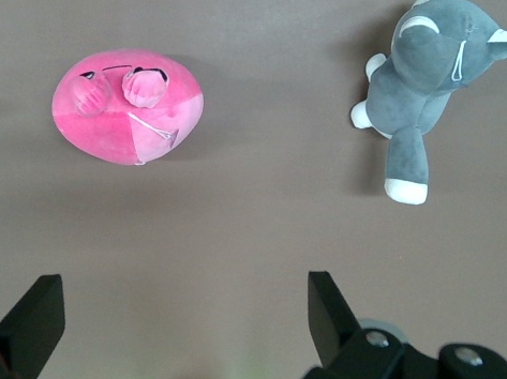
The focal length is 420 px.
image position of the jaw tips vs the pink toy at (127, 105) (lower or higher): lower
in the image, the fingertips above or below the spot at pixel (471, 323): above
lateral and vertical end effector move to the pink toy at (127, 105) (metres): left by 0.083; up by 0.051
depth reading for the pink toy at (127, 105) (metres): 0.464
